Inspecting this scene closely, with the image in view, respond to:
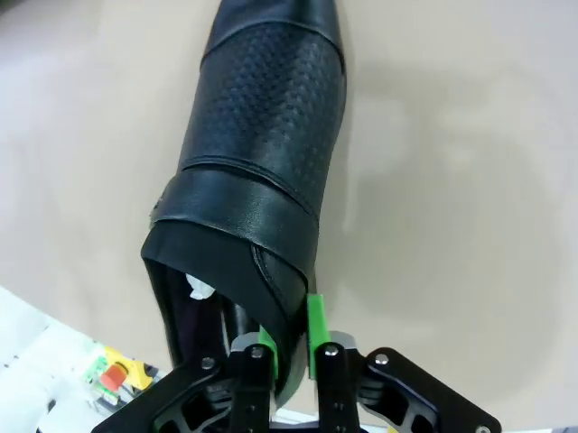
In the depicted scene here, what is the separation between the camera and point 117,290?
28.3 centimetres

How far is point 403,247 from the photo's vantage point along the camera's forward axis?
0.203m

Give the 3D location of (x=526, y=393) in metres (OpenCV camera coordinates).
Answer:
(0.223, 0.160, 0.218)

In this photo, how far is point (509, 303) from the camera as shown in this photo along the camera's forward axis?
0.196 metres

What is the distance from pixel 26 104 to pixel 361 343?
15.21 inches

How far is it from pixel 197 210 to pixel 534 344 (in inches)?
10.64

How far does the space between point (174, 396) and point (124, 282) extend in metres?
0.228

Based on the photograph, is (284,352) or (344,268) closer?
(284,352)

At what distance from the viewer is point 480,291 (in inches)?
7.85

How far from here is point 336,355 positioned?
10.1cm

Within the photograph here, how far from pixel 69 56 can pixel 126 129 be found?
0.100 m

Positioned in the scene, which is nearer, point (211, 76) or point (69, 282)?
point (211, 76)

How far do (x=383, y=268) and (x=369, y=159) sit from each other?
0.073 metres

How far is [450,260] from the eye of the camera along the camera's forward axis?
0.649 feet

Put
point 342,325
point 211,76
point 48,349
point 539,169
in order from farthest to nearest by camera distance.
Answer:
point 48,349 → point 342,325 → point 539,169 → point 211,76

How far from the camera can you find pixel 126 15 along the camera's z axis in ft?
0.619

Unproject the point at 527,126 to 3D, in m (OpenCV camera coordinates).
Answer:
(0.146, -0.059, 0.156)

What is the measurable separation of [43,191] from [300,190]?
29.6 centimetres

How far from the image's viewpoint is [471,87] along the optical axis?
0.159m

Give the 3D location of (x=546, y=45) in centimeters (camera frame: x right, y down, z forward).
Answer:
(15.9, -11.0, 13.4)

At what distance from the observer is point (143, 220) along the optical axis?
24.5 cm

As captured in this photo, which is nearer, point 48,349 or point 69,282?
point 69,282

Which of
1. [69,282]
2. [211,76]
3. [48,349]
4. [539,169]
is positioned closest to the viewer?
[211,76]
